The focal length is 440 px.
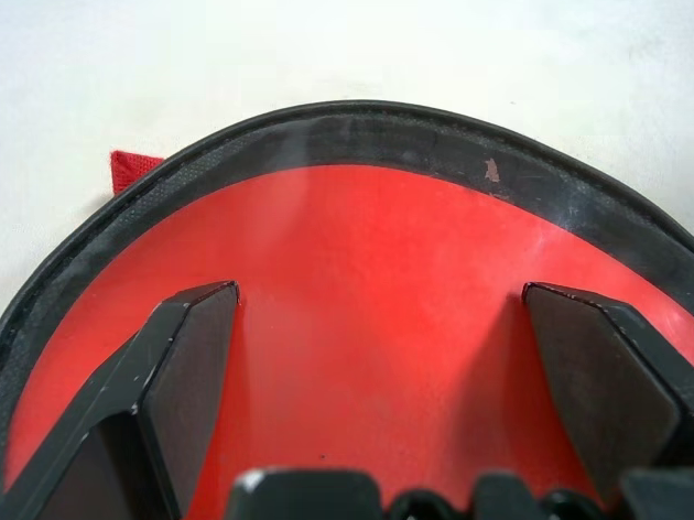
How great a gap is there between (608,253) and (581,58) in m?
0.087

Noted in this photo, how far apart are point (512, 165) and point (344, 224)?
0.165 feet

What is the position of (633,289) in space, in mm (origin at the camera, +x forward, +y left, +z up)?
(106, -71, -7)

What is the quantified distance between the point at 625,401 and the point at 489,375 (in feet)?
0.107

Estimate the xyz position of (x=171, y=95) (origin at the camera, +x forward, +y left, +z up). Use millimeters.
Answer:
(152, 62, 58)

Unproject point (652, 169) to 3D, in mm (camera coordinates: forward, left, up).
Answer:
(132, -94, 28)

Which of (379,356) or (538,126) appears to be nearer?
(379,356)

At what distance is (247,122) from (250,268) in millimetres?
44

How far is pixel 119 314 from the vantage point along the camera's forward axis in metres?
0.101

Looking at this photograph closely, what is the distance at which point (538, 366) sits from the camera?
0.099 meters

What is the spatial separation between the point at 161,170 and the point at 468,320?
89 millimetres

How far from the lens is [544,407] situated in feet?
0.307

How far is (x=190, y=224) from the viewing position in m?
0.114

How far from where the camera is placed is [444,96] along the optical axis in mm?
151

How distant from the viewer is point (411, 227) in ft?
0.383

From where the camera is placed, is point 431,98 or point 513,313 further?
point 431,98

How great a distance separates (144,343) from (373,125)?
0.088 m

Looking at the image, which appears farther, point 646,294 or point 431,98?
point 431,98

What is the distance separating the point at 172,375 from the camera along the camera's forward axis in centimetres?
6.7

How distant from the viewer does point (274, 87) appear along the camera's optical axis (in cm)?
15.4

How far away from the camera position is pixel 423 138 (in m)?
0.125
